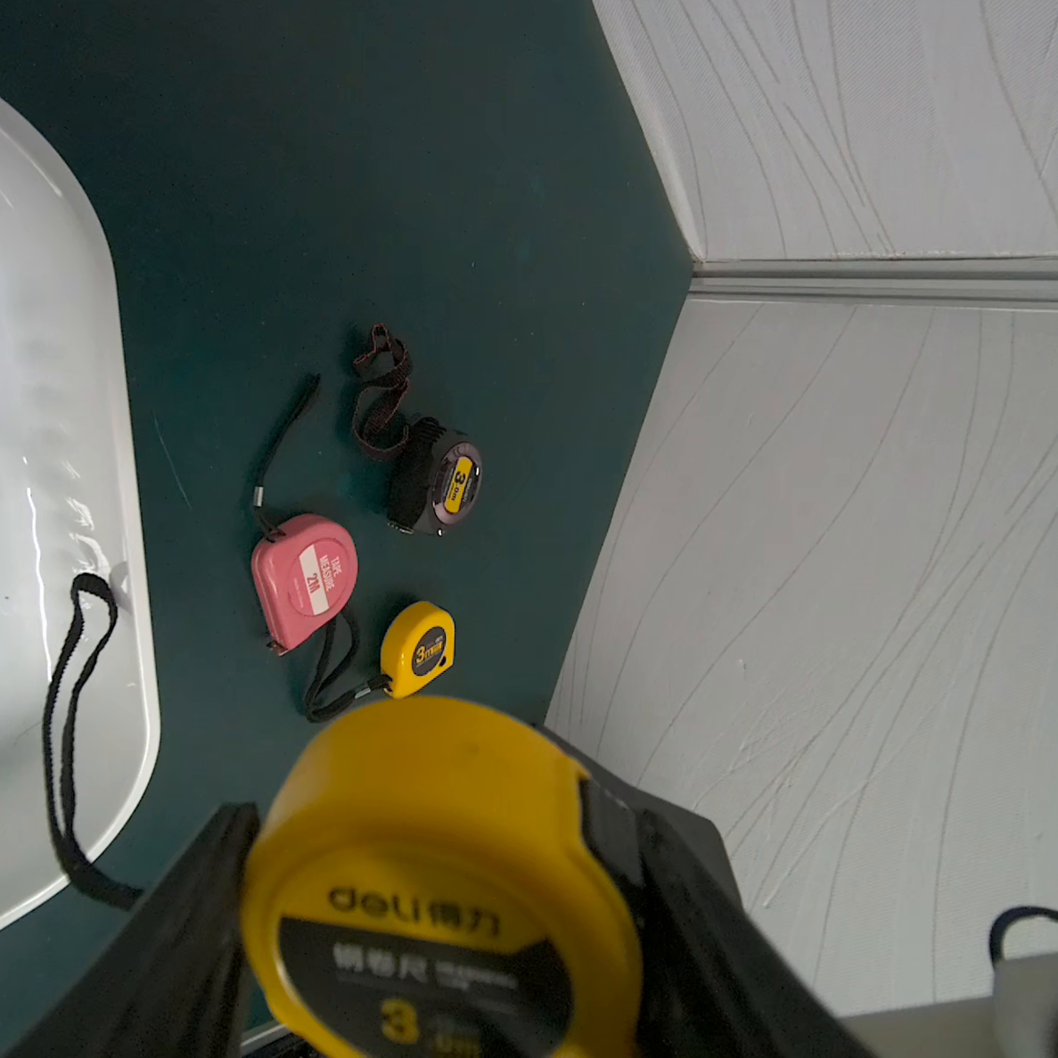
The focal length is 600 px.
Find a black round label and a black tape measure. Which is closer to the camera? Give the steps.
Black round label: at (411, 996), depth: about 7.9 cm
Black tape measure: at (435, 476), depth: about 35.3 cm
Depths: 7.9 < 35.3
Closer to the camera: black round label
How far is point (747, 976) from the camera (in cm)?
6.4
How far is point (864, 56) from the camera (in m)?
0.426
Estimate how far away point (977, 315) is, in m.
0.553
